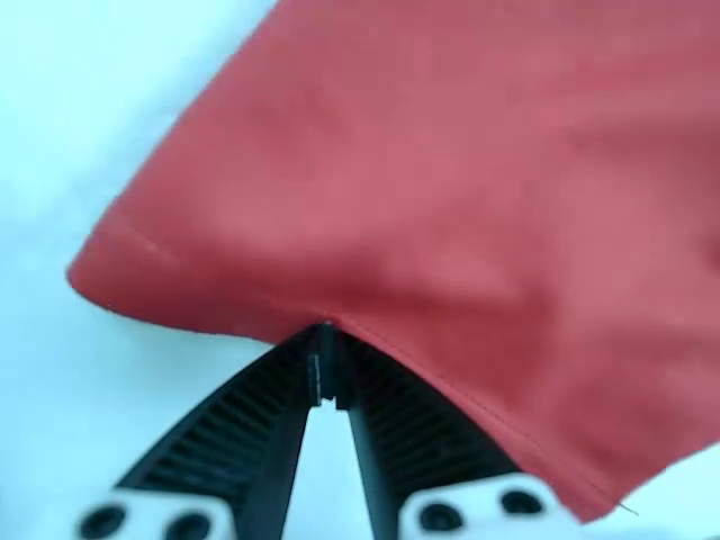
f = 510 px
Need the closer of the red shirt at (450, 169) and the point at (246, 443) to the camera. the point at (246, 443)
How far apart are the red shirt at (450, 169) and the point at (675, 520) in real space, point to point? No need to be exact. about 0.15 m
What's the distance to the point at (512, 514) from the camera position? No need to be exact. about 0.08 m
